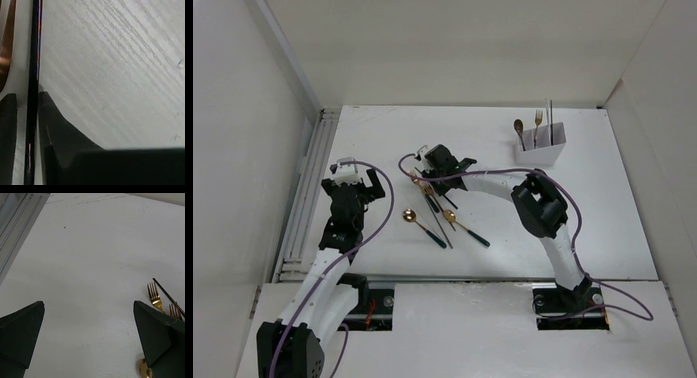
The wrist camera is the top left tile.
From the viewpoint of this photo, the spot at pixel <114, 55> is 15.1cm away.
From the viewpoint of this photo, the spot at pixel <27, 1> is 13.4cm away.
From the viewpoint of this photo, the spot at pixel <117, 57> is 15.2cm away.
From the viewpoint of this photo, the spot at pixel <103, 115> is 16.1cm away.
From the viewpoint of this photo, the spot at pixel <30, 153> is 16.0cm away.
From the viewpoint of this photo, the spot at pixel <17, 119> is 15.3cm away.
